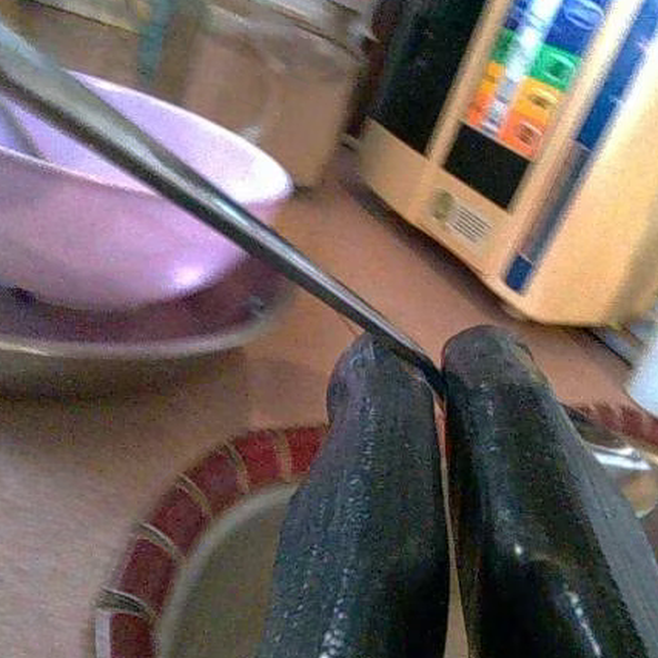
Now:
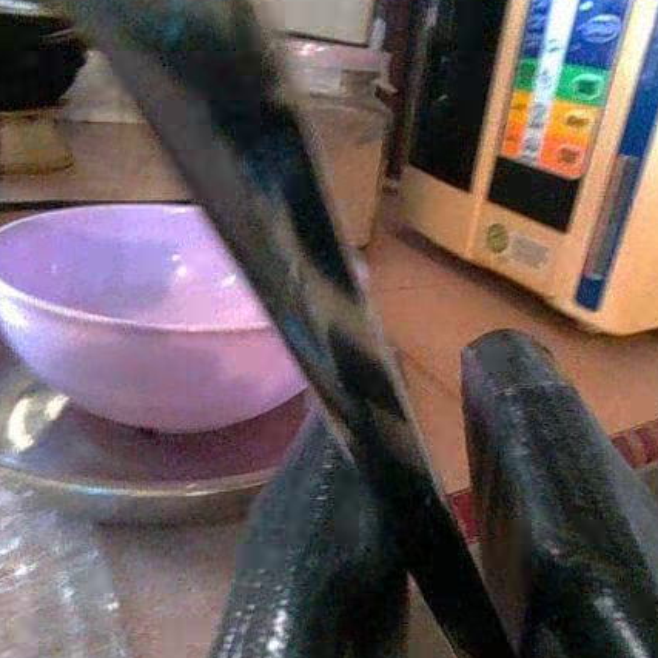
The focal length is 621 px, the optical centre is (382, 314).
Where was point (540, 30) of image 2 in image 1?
[524, 5]
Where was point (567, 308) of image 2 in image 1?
[496, 288]
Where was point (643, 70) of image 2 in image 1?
[615, 63]
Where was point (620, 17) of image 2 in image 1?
[602, 8]
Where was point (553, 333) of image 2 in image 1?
[479, 311]
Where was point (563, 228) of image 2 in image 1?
[506, 207]
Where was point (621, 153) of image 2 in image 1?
[577, 142]
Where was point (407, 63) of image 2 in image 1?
[394, 24]
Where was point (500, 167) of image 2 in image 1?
[459, 134]
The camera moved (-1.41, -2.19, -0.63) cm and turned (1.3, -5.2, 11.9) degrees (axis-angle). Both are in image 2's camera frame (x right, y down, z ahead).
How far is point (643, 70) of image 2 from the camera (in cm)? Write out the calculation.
Same point in image 1: (615, 63)
Lens distortion: small
Without the rotation = (615, 63) rotated by (-1.3, 5.2, -11.9) degrees = (621, 21)
Disparity in y = 21 - 70 = -49 px
Pixels from centre = 21 - 314 = -293 px
Depth = (focal length * move down - pixels from centre * move ahead) / disparity = (621 * (-2.19) - (-293) * (-0.63)) / (-49) = (-1359.99 - 184.59) / (-49) = -1544.58 / (-49) = 31.5 cm
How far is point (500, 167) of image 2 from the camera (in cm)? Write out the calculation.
Same point in image 1: (459, 134)
Lens distortion: small
Without the rotation = (459, 134) rotated by (-1.3, 5.2, -11.9) degrees = (478, 129)
Disparity in y = 129 - 167 = -38 px
Pixels from centre = 129 - 314 = -185 px
Depth = (focal length * move down - pixels from centre * move ahead) / disparity = (621 * (-2.19) - (-185) * (-0.63)) / (-38) = (-1359.99 - 116.55) / (-38) = -1476.54 / (-38) = 38.9 cm
